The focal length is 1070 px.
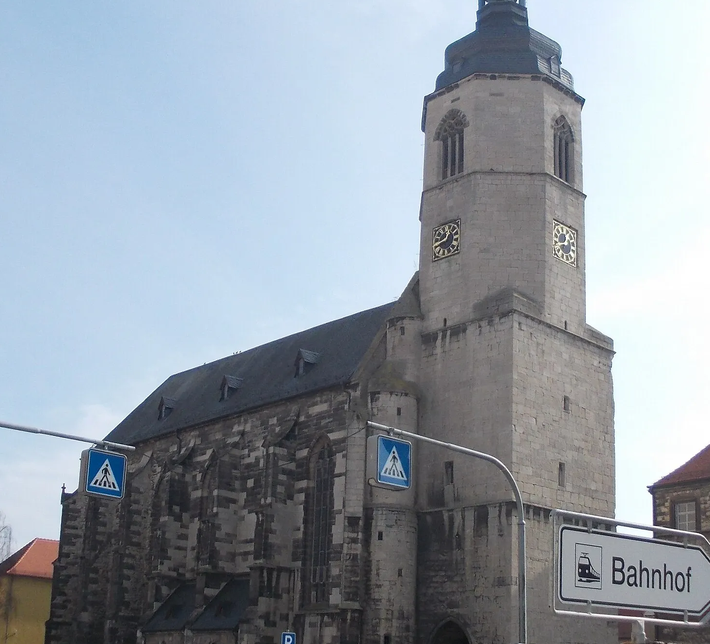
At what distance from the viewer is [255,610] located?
36.6m

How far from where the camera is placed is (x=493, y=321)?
3634 centimetres

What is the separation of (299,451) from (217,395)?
35.0 feet

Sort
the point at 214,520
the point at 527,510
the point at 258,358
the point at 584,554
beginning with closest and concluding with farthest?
the point at 584,554 < the point at 527,510 < the point at 214,520 < the point at 258,358

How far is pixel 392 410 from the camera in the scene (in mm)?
37194

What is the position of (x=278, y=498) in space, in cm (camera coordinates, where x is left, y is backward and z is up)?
(273, -3827, -630)

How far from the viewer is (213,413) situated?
155 ft

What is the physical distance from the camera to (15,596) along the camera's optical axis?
58807 millimetres

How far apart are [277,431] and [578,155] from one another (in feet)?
51.1

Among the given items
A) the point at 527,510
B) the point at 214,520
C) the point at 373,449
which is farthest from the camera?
the point at 214,520

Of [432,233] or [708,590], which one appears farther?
[432,233]

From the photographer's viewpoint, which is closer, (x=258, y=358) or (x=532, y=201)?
(x=532, y=201)

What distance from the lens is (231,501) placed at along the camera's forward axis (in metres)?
42.5

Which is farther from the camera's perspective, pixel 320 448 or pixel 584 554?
pixel 320 448

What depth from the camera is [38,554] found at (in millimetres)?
62091

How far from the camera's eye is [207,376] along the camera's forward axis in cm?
5401

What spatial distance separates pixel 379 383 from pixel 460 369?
2.88m

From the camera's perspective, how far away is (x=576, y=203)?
3988 centimetres

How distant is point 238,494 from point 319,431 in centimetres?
578

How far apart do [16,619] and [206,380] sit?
18048 mm

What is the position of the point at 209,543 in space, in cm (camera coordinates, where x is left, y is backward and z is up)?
(565, -4164, -857)

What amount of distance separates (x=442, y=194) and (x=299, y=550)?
45.9ft

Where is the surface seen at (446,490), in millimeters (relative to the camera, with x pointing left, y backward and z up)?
(-3075, -35896, -5634)
